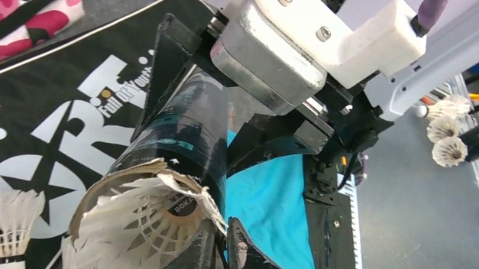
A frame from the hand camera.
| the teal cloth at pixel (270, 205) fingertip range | 32.2cm. |
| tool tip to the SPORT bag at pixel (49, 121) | 33.8cm. |
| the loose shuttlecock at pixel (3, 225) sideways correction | Left: 19.5cm. |
